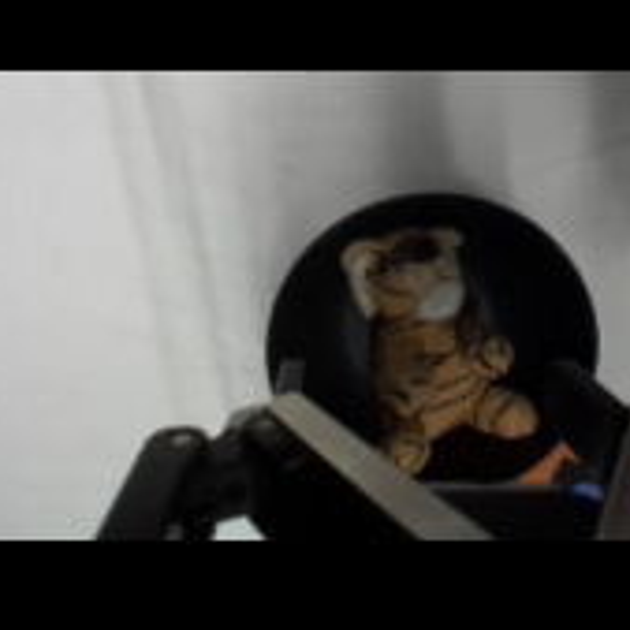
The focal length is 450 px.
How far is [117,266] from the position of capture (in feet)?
1.022

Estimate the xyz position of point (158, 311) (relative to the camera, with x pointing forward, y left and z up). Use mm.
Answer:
(316, 107, 3)

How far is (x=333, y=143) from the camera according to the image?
0.899 feet

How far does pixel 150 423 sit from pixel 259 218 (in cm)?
17.2

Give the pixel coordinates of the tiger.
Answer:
(419, 359)

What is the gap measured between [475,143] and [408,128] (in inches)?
1.61

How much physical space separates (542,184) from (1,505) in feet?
1.525

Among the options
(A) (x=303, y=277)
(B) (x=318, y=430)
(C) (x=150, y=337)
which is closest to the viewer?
(B) (x=318, y=430)

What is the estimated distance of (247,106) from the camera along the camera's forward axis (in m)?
0.275

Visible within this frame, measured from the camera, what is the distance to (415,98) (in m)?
0.262

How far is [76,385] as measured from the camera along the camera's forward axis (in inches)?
13.35

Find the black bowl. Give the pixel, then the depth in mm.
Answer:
(307, 315), 268 mm

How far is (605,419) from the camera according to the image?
4.38 inches

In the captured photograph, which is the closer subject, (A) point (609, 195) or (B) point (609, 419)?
(B) point (609, 419)

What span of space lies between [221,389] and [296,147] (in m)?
0.173

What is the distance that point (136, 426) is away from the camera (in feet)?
1.120

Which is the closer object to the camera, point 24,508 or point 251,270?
point 251,270

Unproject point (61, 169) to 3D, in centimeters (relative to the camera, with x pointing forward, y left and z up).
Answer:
(30.0, 16.4, 9.5)

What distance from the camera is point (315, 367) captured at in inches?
11.15
